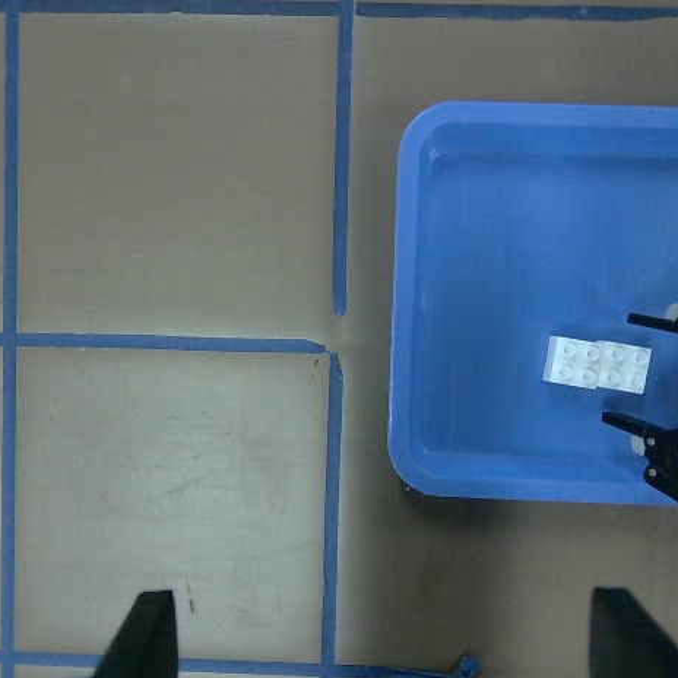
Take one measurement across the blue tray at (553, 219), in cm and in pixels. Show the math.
Real size ~ 26.4 cm
Edge pixels: (586, 500), (600, 107)
Size in pixels = sqrt((600 - 586)**2 + (500 - 107)**2) = 393 px
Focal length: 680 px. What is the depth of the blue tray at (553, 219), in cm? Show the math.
Depth = focal length * real size / size in pixels = 680 * 26.4 / 393 = 45.7 cm
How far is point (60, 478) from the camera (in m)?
0.504
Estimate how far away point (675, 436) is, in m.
0.409
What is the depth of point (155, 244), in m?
0.494
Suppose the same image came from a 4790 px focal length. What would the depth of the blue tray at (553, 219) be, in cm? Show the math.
Depth = focal length * real size / size in pixels = 4790 * 26.4 / 393 = 321.8 cm
